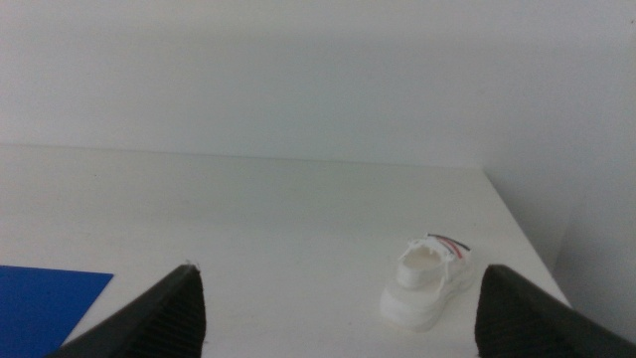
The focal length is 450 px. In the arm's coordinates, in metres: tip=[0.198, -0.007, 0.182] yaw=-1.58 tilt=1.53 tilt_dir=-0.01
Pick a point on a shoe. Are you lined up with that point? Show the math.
Shoe: pixel (427, 283)
Where the gripper would land, going straight down: below the image
Offset right in the image ≈ 0.086 m
Offset up in the image ≈ 0.204 m
Image right, in the arm's axes = (cos(yaw), sin(yaw)) = (cos(-1.58), sin(-1.58)) = (-0.009, -1.000)
Image up, in the arm's axes = (-sin(yaw), cos(yaw)) = (1.000, -0.009)
Move = offset right * image right + offset up * image up = 0.086 * (-0.009, -1.000) + 0.204 * (1.000, -0.009) = (0.203, -0.088) m
New position = tip + move = (0.198, -0.007) + (0.203, -0.088) = (0.401, -0.095) m
Distance to move = sqrt(0.203^2 + (-0.088)^2) = 0.221 m
Lined up (within 0.02 m)? 0.221 >= 0.02, so no
